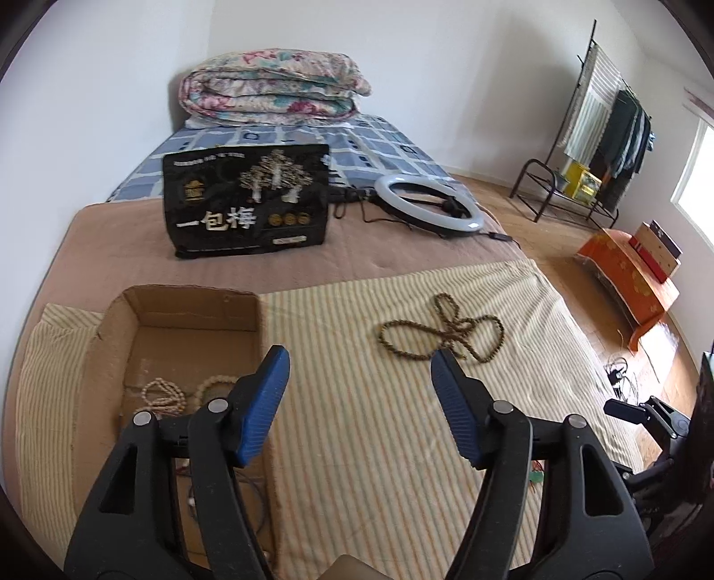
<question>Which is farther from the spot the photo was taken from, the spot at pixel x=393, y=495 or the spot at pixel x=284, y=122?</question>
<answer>Looks like the spot at pixel x=284, y=122.</answer>
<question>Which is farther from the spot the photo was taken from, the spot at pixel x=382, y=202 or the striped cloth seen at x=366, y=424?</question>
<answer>Looks like the spot at pixel x=382, y=202.</answer>
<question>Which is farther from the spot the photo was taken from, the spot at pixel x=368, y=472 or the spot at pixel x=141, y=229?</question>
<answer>Looks like the spot at pixel x=141, y=229.</answer>
